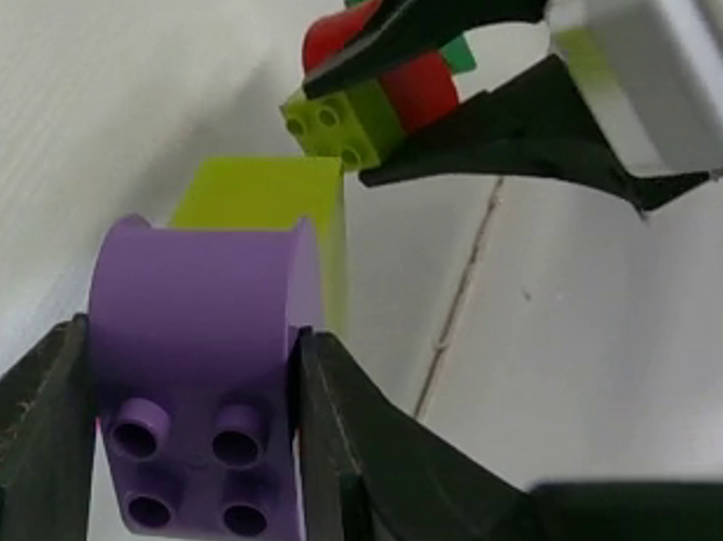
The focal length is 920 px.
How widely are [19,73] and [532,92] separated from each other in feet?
0.57

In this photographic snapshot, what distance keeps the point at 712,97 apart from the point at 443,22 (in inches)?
4.19

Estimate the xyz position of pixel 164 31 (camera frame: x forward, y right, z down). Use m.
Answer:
(0.361, -0.080, -0.097)

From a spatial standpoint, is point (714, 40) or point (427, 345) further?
point (427, 345)

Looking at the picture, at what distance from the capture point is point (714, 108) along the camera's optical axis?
6.49 inches

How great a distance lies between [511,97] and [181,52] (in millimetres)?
148

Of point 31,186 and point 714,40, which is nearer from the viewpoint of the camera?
point 714,40

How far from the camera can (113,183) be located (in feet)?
1.10

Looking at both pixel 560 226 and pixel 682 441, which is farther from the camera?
pixel 682 441

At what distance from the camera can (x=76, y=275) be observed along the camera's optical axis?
31.8 cm

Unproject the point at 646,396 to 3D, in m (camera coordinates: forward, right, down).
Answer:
(0.584, 0.170, 0.076)

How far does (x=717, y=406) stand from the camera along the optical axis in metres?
0.65

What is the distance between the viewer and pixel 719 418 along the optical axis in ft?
2.13

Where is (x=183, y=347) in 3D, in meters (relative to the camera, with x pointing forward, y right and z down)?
(0.133, -0.026, 0.011)

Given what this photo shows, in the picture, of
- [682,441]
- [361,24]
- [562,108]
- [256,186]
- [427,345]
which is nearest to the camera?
[256,186]

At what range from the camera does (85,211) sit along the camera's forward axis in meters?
0.32

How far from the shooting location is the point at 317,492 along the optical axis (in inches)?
4.49

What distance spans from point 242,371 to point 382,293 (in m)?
0.30

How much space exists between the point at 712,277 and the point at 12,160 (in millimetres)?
517

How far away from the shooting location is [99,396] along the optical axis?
136 mm

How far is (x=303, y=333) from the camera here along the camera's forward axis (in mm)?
142

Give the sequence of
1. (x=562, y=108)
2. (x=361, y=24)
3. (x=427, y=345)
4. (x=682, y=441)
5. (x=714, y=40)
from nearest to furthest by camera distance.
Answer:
(x=714, y=40) < (x=562, y=108) < (x=361, y=24) < (x=427, y=345) < (x=682, y=441)
